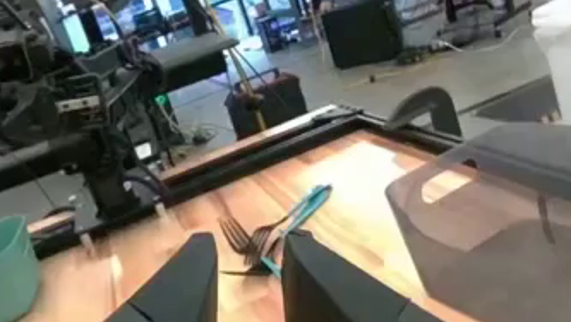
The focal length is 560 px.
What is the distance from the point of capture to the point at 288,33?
5438mm

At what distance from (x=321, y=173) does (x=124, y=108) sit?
0.31m

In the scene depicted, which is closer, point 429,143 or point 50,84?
point 50,84

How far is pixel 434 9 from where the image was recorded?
5.07 meters

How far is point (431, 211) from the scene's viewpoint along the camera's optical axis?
16.13 inches

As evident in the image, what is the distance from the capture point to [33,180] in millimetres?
1133

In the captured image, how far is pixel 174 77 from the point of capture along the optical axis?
1158mm

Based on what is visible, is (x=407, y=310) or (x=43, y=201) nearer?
(x=407, y=310)

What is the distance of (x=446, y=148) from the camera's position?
643 mm

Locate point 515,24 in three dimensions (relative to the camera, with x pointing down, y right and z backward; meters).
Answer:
(-1.063, 1.758, -4.611)

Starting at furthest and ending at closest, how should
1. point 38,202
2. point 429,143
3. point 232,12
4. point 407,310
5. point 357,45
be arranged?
1. point 232,12
2. point 357,45
3. point 38,202
4. point 429,143
5. point 407,310

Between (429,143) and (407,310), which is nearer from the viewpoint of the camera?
(407,310)

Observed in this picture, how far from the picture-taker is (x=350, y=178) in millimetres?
669

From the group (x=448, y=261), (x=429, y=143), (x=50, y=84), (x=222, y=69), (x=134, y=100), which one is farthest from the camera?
(x=222, y=69)

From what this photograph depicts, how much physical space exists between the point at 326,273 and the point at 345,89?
4270 millimetres

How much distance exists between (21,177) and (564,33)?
6.432 ft

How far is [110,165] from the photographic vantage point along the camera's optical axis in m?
0.72

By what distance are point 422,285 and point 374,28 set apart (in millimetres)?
4532

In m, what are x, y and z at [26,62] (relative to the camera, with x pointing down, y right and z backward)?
(-0.104, -0.273, -0.552)

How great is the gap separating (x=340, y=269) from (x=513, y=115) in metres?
3.10

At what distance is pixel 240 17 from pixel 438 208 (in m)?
5.13

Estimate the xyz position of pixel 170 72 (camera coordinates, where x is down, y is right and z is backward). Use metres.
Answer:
(-0.186, -0.244, -1.151)

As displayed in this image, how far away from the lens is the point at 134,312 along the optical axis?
0.07 m
